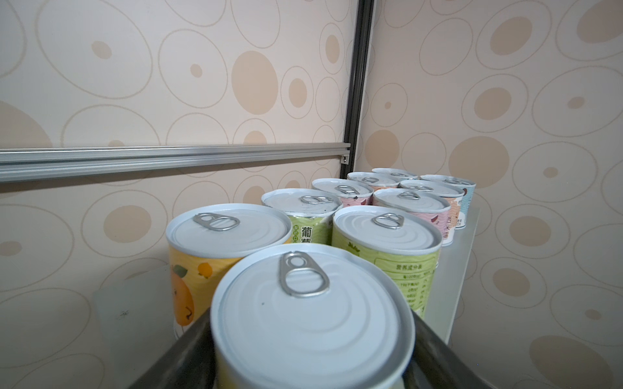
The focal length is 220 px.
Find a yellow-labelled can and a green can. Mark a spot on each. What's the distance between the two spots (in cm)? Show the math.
Yellow-labelled can: pixel (310, 320), depth ≈ 7.6 cm
Green can: pixel (388, 242), depth ≈ 13.8 cm
Gap in the image plane ≈ 5.1 cm
Depth gap = 13.8 - 7.6 = 6.2 cm
Distance = √(gap in the image plane² + depth gap²) = √(5.1² + 6.2²) = 8.0 cm
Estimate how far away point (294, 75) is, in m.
0.486
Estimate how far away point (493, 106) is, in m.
0.444
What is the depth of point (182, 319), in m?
0.118
